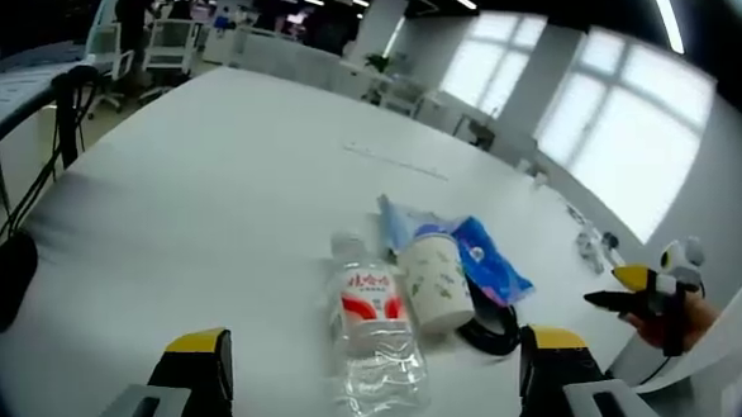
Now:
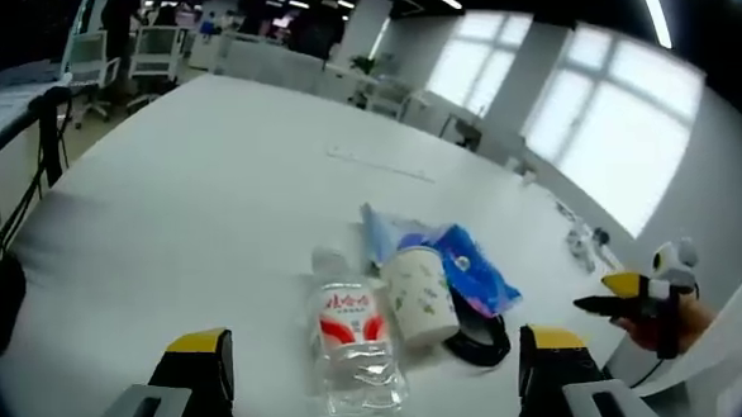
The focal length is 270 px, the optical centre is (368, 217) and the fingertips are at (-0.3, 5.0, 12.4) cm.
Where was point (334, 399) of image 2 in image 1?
[353, 378]
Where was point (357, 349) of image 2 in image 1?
[378, 326]
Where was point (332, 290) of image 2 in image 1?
[354, 269]
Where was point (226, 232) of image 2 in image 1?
[244, 218]
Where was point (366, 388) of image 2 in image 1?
[385, 367]
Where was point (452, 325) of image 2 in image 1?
[468, 310]
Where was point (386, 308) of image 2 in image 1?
[403, 293]
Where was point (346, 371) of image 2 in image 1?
[366, 350]
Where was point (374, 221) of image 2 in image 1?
[390, 211]
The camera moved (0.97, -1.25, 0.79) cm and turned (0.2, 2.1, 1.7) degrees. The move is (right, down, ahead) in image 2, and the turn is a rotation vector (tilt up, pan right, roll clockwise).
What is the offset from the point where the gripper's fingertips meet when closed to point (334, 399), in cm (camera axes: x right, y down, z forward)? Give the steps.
Match in image 1: (353, 378)
Lens distortion: too large to triangulate
Depth ≈ 16.1 cm
Right of the camera ≈ -2.4 cm
Down from the camera ≈ 13.2 cm
From the fingertips = (right, down, depth) - fingertips = (-2.4, 13.2, 16.1) - (-0.3, 5.0, 12.4) = (-2.1, 8.2, 3.7) cm
Would the fingertips close on that exact spot? no
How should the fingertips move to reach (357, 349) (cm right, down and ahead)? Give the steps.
Match in image 1: (378, 326)
Lens distortion: too large to triangulate
Depth ≈ 15.7 cm
Right of the camera ≈ -0.7 cm
Down from the camera ≈ 8.4 cm
From the fingertips = (right, down, depth) - fingertips = (-0.7, 8.4, 15.7) - (-0.3, 5.0, 12.4) = (-0.4, 3.4, 3.3) cm
Would the fingertips close on that exact spot? no
